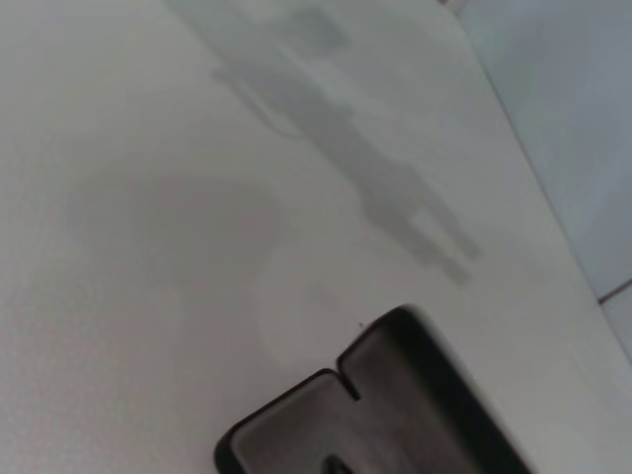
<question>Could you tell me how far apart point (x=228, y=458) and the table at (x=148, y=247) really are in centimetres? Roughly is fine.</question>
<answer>Approximately 9 centimetres.</answer>
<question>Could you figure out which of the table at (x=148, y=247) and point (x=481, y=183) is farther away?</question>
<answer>Point (x=481, y=183).</answer>
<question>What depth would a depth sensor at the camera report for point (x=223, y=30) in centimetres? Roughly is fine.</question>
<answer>Approximately 36 centimetres.</answer>
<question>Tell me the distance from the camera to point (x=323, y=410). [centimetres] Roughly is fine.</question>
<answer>Approximately 24 centimetres.</answer>
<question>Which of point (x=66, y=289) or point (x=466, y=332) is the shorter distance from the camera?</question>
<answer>Point (x=66, y=289).</answer>
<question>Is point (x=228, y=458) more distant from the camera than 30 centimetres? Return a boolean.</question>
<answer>False</answer>
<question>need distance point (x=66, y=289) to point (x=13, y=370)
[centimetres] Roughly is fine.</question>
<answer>Approximately 3 centimetres.</answer>
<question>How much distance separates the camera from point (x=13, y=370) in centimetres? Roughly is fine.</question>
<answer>Approximately 19 centimetres.</answer>
